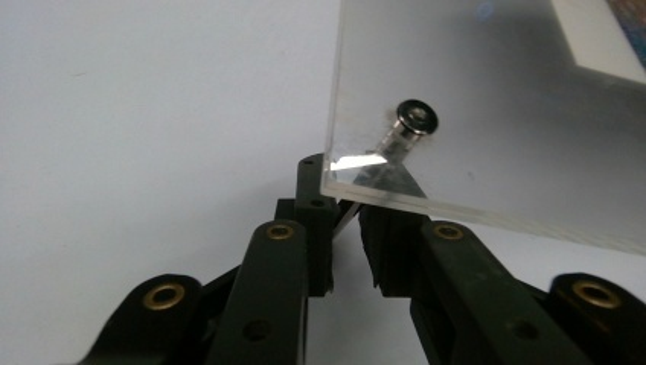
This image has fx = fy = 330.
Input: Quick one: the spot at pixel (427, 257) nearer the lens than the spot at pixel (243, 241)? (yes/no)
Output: Yes.
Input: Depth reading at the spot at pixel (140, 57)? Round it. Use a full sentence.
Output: The image puts the spot at pixel (140, 57) at a depth of 16 centimeters.
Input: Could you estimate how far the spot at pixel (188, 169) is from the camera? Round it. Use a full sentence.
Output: The range from the camera to the spot at pixel (188, 169) is 13 centimeters.
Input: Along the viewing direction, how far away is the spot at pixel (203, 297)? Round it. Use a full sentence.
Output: The camera sees the spot at pixel (203, 297) at a depth of 6 centimeters.
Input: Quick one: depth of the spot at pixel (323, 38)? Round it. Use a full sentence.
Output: Measured from the camera, the spot at pixel (323, 38) is 17 centimeters away.
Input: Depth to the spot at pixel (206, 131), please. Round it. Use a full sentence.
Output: The spot at pixel (206, 131) is at a depth of 14 centimeters.
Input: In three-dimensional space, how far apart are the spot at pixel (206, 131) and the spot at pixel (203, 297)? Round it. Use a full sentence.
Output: Taking depth into account, the spot at pixel (206, 131) and the spot at pixel (203, 297) are 9 centimeters apart.
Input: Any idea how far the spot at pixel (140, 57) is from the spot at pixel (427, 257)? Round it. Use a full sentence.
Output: In the real scene, the spot at pixel (140, 57) and the spot at pixel (427, 257) are separated by 16 centimeters, point to point.
